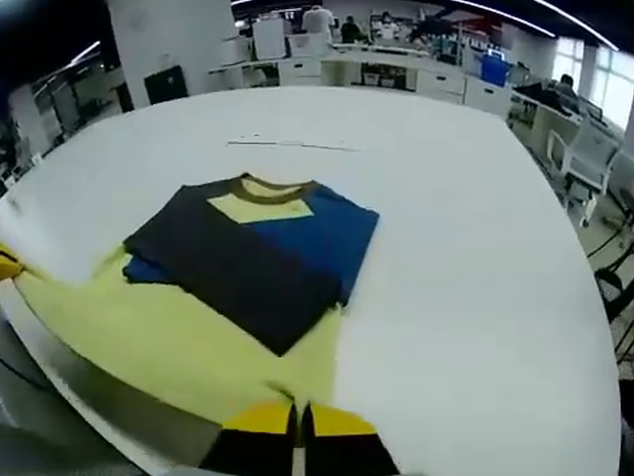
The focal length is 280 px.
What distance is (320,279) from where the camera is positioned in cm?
28.2

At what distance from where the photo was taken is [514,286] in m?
0.277

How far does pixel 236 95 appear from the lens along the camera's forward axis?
1.025 metres

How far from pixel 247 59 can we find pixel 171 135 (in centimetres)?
209.0

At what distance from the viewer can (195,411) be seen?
0.368 ft

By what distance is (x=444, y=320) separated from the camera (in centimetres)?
24.9

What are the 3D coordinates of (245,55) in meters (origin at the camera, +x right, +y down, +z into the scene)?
(-0.625, -1.773, 2.219)

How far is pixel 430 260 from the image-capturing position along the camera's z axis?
31.0 cm

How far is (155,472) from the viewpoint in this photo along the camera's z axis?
13.9cm

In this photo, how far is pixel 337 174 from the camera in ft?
1.511

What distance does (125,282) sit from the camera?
29.7 cm

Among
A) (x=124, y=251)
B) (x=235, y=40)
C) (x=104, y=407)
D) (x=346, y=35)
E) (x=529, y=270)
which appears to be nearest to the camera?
(x=104, y=407)

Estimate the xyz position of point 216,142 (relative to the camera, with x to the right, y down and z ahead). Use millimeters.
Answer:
(-235, -237, 619)

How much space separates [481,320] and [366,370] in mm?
135

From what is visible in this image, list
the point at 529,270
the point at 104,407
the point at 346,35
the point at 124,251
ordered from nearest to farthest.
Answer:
the point at 104,407 → the point at 529,270 → the point at 124,251 → the point at 346,35

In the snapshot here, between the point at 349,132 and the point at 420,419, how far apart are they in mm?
572

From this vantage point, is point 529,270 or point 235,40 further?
point 235,40

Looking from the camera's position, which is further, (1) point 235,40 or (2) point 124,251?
(1) point 235,40

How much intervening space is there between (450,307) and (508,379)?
9.8 centimetres

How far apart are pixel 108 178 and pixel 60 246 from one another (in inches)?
10.06

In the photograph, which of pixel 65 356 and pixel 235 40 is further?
pixel 235 40

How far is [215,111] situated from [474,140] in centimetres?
80.7

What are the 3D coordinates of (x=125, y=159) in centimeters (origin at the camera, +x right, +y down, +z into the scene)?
(-52.6, -24.0, 63.6)
